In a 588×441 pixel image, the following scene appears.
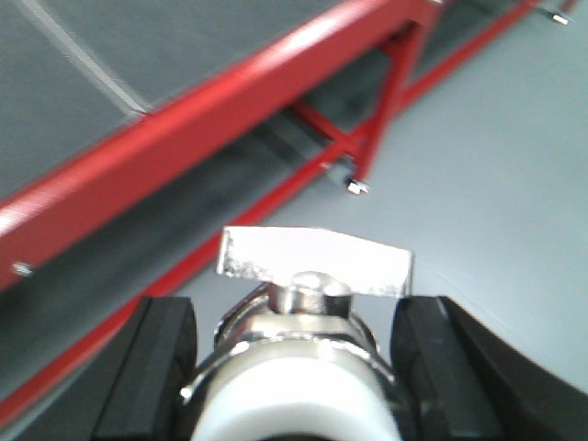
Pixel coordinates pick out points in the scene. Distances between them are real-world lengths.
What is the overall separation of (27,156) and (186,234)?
2.933 ft

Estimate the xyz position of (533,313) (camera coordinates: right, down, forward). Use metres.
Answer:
(0.662, 0.300, 1.266)

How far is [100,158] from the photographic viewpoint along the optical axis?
515 mm

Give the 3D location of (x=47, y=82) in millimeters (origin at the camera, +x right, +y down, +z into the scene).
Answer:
(-321, -161, 598)

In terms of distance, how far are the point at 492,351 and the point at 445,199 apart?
4.838ft

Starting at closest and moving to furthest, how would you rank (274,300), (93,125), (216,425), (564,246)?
(216,425), (274,300), (93,125), (564,246)

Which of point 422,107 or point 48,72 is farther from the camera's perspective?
point 422,107

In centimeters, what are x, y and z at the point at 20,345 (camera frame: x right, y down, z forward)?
(-72.1, 37.2, 121.1)

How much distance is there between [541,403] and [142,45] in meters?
0.67

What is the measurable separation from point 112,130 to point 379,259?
476 mm

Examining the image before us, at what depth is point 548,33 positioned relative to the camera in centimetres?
194.2

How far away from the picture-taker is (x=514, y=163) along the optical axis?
1.56m

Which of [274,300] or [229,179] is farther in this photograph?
[229,179]

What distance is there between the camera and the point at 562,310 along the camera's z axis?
1269 mm

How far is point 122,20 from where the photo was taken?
66.6 centimetres

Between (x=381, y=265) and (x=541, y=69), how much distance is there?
1986mm

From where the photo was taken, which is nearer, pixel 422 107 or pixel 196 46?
pixel 196 46

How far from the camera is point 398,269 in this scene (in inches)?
5.30

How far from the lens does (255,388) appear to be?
0.288 ft

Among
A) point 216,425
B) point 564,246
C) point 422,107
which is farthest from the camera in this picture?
point 422,107

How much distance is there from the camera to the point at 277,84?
2.131 feet

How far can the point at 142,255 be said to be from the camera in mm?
1373

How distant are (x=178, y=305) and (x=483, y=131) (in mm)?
1701
